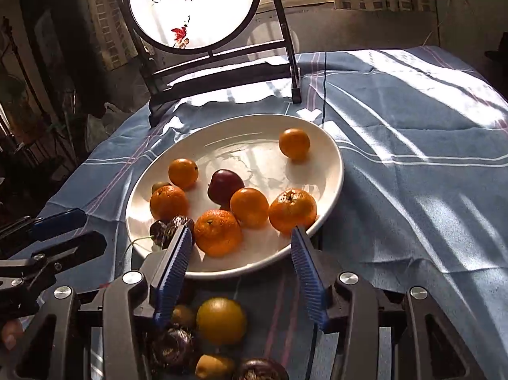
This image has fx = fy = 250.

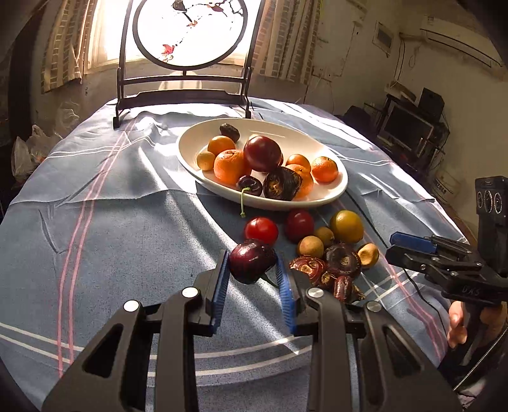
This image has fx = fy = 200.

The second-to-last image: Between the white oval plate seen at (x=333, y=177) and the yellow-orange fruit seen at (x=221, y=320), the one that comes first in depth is the yellow-orange fruit.
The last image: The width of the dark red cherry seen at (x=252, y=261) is 30 mm.
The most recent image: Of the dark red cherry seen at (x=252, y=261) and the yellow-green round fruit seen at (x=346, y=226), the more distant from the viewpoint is the yellow-green round fruit.
